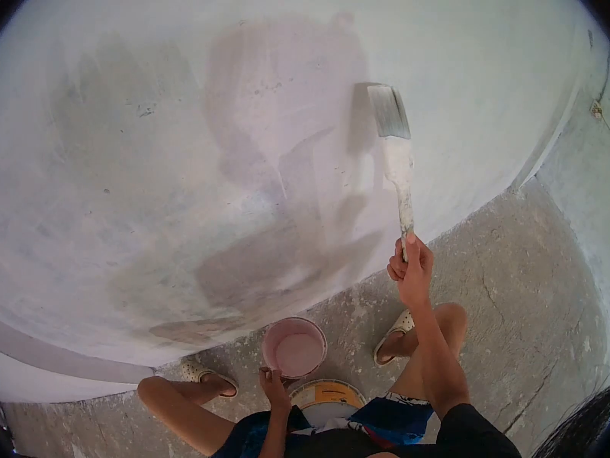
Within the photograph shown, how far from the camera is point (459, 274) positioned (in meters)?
0.920

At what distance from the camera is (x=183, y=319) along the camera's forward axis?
0.517 meters

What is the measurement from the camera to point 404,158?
0.880 feet

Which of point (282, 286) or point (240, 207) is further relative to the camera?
point (282, 286)

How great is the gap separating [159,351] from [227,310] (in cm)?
43.0

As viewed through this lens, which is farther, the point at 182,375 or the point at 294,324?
the point at 182,375

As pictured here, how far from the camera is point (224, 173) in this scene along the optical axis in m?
0.267

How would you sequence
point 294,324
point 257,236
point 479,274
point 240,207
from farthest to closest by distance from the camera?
point 479,274 > point 294,324 > point 257,236 > point 240,207

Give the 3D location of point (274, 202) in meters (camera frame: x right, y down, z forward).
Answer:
(-0.046, -0.039, 0.354)

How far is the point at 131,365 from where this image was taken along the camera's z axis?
2.080 ft

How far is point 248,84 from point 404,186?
224 millimetres

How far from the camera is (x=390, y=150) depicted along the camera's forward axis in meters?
0.257

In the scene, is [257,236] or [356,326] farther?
[356,326]

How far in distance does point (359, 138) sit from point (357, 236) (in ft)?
0.994

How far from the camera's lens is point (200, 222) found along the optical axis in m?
0.308

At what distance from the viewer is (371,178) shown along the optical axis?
0.416m

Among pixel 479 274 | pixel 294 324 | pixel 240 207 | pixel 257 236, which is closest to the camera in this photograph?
pixel 240 207

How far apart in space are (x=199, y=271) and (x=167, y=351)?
60.6cm

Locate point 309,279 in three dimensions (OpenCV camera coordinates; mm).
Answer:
(13, 145, 666)

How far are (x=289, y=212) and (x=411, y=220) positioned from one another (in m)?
0.194

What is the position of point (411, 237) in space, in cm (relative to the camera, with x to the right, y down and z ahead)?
(15.2, 1.2, 31.4)

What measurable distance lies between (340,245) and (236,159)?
1.238 feet

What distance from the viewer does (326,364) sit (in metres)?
0.792
